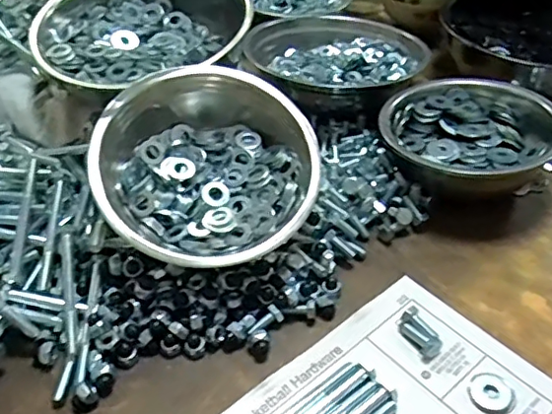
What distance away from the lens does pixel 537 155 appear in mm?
564

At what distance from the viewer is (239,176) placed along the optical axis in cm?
50.6

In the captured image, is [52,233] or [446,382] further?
[52,233]

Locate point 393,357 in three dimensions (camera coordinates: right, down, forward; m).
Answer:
(0.091, 0.116, 0.442)

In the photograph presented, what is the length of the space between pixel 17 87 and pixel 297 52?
1.143 feet

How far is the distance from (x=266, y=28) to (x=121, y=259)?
1.211 feet

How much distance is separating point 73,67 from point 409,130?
350 millimetres

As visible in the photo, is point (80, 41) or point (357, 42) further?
point (357, 42)

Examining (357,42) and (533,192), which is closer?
(533,192)

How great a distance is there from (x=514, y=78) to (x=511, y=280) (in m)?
0.303

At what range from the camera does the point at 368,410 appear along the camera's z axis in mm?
403

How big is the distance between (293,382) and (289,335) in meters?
0.044

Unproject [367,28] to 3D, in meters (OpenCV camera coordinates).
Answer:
(0.123, -0.241, 0.776)

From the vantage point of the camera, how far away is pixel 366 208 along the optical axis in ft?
1.809

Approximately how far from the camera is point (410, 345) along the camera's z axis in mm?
446

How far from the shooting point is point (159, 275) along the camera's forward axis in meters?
0.468

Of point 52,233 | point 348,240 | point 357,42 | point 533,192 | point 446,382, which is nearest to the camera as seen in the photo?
point 446,382

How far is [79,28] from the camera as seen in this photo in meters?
0.612

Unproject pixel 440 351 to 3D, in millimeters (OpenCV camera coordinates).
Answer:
(126, 111, 442)

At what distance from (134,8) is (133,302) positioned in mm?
358

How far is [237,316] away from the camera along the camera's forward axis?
463 mm

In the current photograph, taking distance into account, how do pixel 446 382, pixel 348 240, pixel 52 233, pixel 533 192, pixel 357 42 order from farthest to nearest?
pixel 357 42 → pixel 533 192 → pixel 348 240 → pixel 52 233 → pixel 446 382

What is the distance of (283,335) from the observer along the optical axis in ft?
1.516
